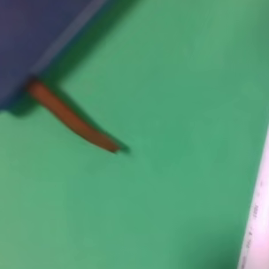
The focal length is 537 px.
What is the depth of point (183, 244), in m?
0.242
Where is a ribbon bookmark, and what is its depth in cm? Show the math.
Location: (71, 118)
Endpoints: (28, 83), (113, 152)
Apparent size = √((113 - 28)² + (152 - 83)²) = 109 px
Actual size ≈ 4.5 cm
Distance = focal length · actual size / apparent size = 537 · 4.5 / 109 = 22.2 cm
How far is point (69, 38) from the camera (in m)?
0.223
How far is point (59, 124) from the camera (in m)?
0.234
